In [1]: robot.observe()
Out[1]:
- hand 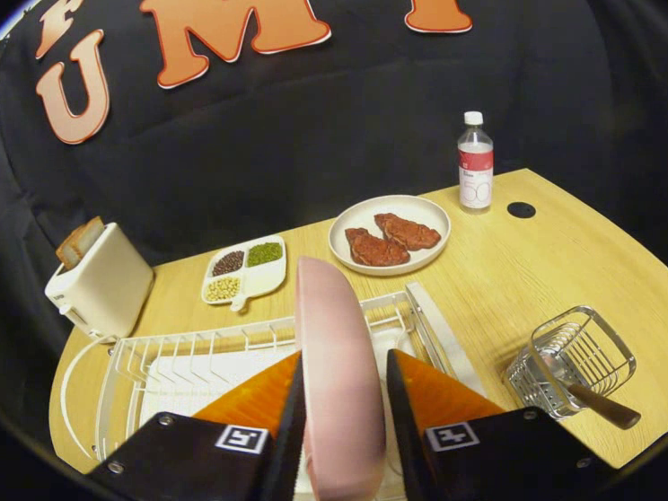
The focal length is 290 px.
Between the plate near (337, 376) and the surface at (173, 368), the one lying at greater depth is the surface at (173, 368).
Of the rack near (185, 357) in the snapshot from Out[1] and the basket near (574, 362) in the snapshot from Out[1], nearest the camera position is the basket.
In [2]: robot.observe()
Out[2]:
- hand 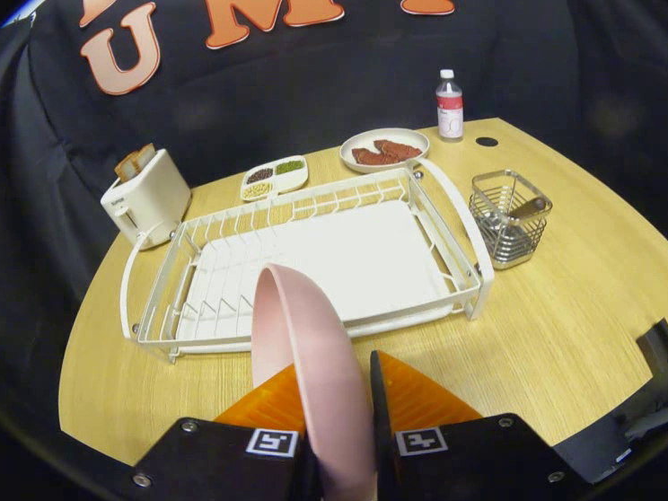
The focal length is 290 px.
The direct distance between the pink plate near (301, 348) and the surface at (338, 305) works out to 9 inches.
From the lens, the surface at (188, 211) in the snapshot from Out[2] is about 24 inches away.
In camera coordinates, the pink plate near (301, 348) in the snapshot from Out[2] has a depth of 4 inches.
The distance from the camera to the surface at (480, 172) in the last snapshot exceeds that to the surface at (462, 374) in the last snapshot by 9 inches.
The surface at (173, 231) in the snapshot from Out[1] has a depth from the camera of 24 inches.
